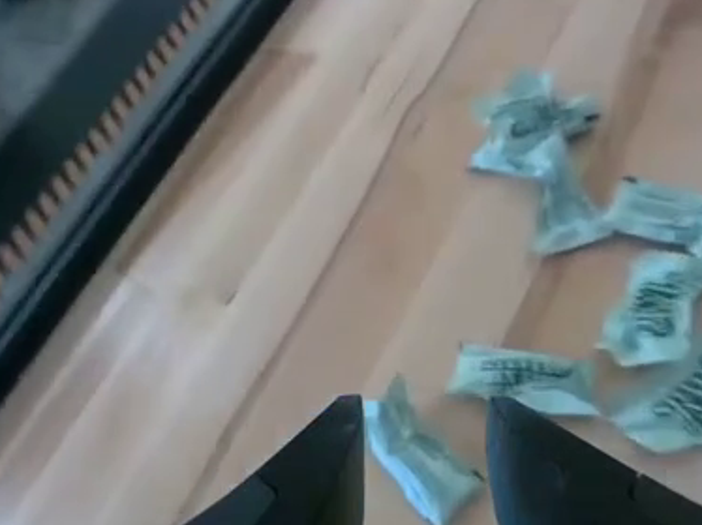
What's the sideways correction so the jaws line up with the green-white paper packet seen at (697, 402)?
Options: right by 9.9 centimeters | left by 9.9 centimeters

right by 9.9 centimeters

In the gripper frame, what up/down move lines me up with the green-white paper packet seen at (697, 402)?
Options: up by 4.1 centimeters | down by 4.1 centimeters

down by 4.1 centimeters

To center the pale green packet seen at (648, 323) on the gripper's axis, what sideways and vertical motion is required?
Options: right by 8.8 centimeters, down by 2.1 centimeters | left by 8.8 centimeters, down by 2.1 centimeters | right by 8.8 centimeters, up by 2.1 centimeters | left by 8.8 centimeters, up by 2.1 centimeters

right by 8.8 centimeters, down by 2.1 centimeters

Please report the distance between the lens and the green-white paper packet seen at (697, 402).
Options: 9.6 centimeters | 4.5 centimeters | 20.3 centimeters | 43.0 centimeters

20.3 centimeters

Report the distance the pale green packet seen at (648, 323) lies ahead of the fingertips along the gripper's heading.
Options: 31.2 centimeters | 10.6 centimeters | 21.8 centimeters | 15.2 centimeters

10.6 centimeters

